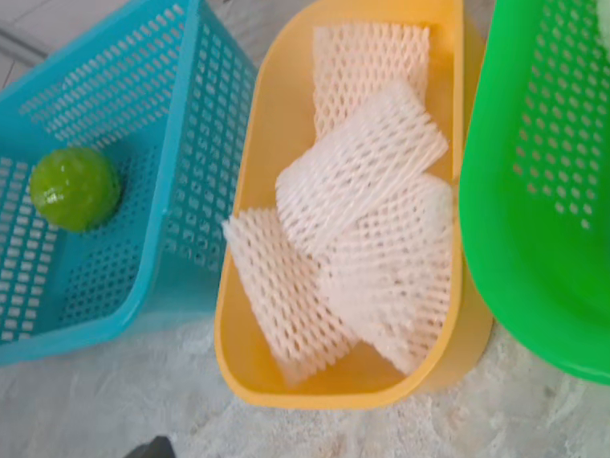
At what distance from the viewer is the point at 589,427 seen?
245mm

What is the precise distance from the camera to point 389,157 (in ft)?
0.942

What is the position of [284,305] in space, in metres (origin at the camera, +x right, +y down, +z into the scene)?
(-0.008, 0.041, 0.337)

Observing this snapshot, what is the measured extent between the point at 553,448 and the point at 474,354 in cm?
5.5

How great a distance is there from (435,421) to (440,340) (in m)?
0.088

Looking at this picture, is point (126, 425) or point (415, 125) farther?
point (126, 425)

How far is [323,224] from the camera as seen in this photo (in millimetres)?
307

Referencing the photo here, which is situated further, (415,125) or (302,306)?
(302,306)

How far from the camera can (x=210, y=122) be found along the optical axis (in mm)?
408

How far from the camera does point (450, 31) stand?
34.8cm

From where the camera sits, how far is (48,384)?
23.59 inches

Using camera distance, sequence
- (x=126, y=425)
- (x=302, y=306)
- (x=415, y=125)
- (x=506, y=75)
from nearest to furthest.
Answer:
(x=506, y=75) → (x=415, y=125) → (x=302, y=306) → (x=126, y=425)

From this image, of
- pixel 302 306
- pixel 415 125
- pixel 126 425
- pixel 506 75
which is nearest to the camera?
pixel 506 75

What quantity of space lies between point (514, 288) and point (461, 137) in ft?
0.303

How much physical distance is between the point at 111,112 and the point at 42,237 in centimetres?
14.5

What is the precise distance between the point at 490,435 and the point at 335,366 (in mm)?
97

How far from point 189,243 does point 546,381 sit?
23.3 cm

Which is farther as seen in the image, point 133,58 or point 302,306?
point 133,58

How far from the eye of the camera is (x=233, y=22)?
562mm

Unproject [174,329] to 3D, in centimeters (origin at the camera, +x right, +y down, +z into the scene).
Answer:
(-9.7, 7.2, 48.9)

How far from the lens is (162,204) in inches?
13.60

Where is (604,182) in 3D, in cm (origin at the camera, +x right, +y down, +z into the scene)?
(15.4, -2.1, 25.0)

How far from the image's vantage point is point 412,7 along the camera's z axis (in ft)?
1.129
